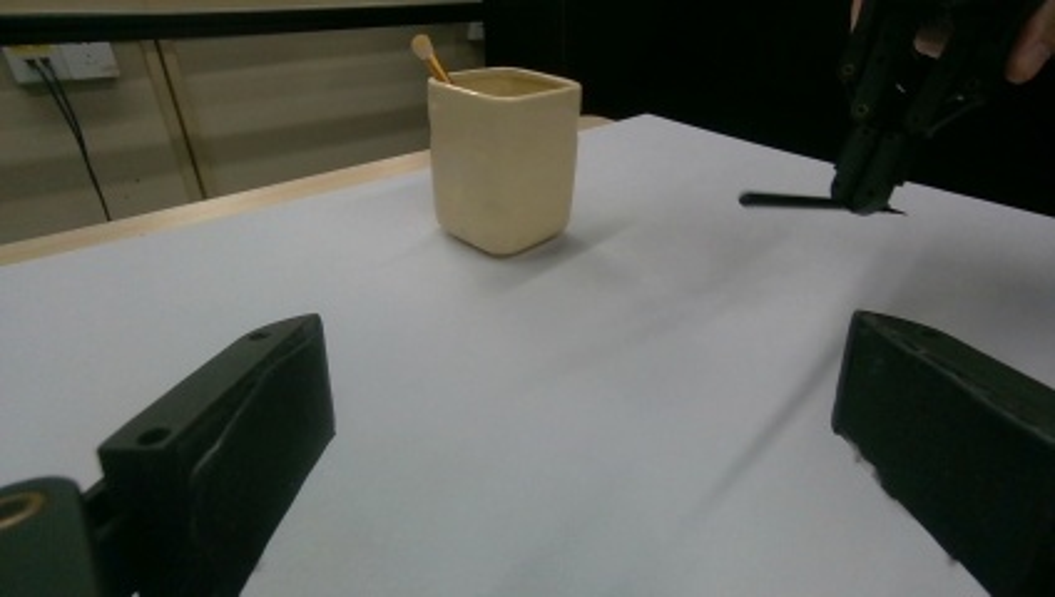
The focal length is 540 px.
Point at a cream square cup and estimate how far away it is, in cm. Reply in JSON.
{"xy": [503, 115], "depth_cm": 32.1}
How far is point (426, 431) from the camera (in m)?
0.24
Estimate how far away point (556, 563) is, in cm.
19.3
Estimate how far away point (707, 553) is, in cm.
19.9
